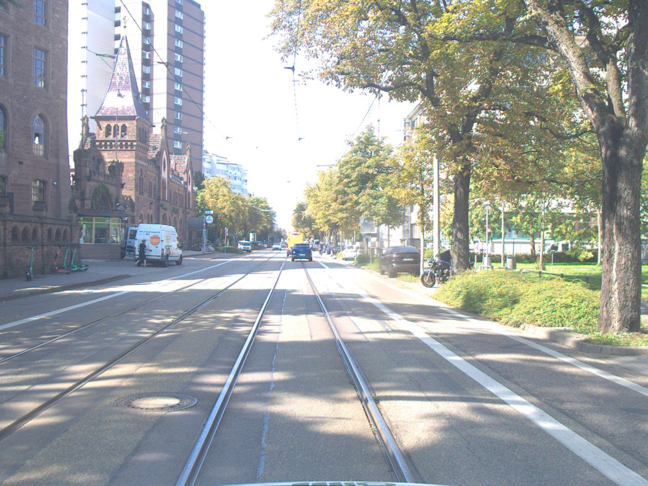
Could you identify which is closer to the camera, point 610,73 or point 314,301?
point 610,73

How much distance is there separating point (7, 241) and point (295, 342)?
665 inches

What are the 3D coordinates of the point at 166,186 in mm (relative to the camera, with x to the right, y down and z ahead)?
(-17329, -5894, 71335)

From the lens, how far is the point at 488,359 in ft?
28.8

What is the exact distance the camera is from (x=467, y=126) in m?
22.3

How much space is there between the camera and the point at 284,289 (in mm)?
21209

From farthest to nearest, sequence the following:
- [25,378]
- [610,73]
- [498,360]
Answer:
[610,73]
[498,360]
[25,378]

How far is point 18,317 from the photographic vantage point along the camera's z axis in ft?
42.7

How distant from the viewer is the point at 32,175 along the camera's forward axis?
38120 millimetres

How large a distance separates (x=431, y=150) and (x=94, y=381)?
19636 mm

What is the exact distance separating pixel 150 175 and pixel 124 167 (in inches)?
352

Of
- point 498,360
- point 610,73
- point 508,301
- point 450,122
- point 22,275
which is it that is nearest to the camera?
point 498,360

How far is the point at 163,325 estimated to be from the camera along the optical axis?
11670 mm

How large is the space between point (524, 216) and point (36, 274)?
35.0 m

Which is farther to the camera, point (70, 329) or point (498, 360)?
point (70, 329)

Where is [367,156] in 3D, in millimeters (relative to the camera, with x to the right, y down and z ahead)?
(3579, -6775, 53869)

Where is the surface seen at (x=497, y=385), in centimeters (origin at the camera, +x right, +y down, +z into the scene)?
(186, 146, 706)

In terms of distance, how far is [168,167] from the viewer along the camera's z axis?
71791 mm

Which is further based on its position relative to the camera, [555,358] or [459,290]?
[459,290]

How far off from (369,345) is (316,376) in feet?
7.74

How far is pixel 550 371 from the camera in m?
8.04

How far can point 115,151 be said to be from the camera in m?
58.9

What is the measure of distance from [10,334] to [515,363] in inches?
308
